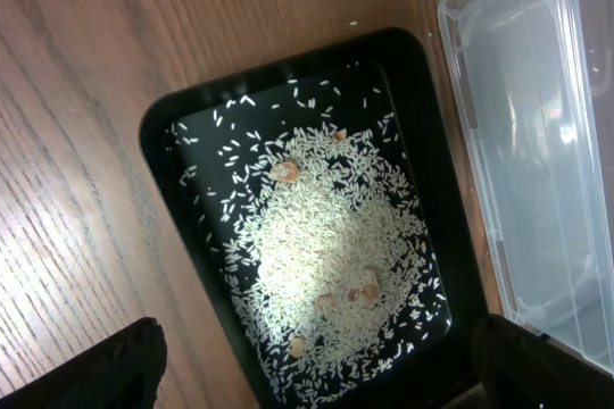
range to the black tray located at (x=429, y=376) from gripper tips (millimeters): 274
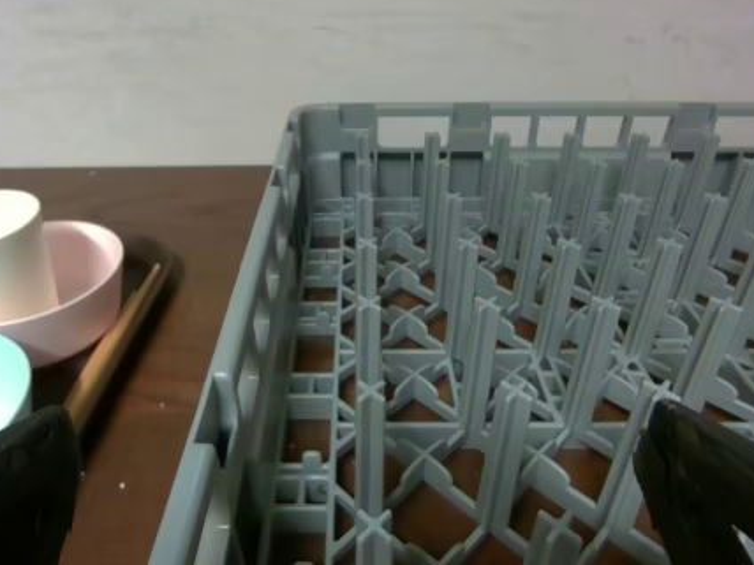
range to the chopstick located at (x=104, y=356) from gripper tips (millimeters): 278
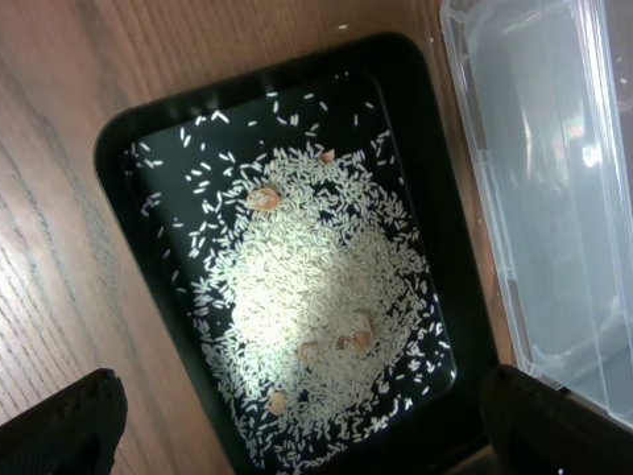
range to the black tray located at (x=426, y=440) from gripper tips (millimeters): 272
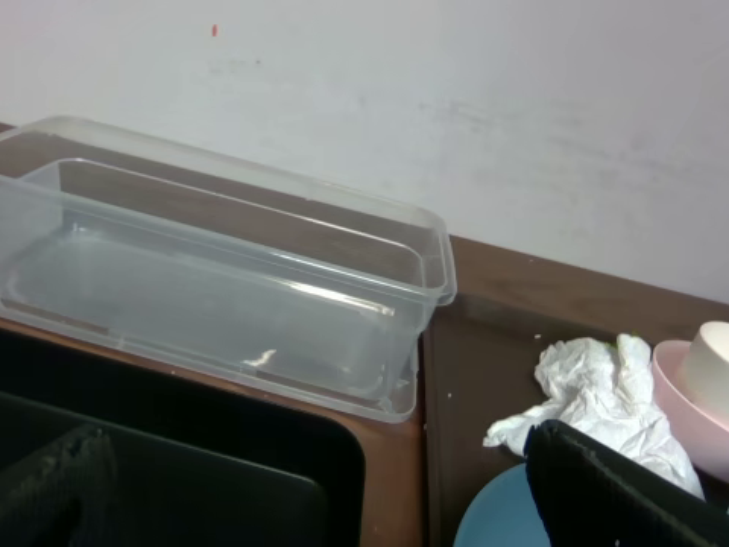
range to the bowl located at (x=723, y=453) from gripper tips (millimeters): 363
